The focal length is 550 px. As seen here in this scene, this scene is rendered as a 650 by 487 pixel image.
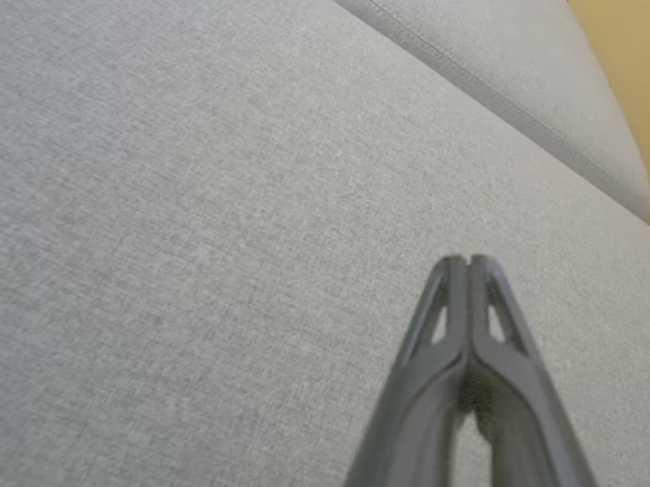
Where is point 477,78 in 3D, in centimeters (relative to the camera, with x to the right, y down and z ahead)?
(17.4, -19.3, 61.2)

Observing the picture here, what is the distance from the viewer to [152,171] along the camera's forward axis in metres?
0.225

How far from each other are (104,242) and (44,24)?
4.36 inches

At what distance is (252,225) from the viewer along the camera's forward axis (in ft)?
0.754

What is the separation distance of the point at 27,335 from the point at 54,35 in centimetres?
13.5

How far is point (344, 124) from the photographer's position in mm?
304

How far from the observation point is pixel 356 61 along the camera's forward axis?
36.6 centimetres

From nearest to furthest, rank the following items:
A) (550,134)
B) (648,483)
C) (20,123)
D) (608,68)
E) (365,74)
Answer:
(20,123) < (648,483) < (365,74) < (550,134) < (608,68)

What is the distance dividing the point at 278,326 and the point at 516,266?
0.498 feet

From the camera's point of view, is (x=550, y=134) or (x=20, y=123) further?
(x=550, y=134)

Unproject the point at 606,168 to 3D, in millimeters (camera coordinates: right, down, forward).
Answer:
(369, -100, 663)

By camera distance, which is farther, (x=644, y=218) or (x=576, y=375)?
(x=644, y=218)

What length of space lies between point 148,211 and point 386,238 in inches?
3.98

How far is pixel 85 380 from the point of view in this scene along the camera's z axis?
174mm

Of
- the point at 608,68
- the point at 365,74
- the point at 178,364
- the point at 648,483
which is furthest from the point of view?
the point at 608,68

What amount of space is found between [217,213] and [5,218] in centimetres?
6.5

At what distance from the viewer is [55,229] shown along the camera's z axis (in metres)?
0.195

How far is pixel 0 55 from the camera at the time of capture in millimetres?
228

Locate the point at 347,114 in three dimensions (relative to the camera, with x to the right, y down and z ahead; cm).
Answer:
(1.3, -7.2, 31.1)

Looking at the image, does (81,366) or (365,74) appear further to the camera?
(365,74)

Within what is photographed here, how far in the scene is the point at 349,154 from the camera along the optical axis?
0.287 meters

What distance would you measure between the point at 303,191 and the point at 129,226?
7.6 cm

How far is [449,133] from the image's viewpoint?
363 millimetres
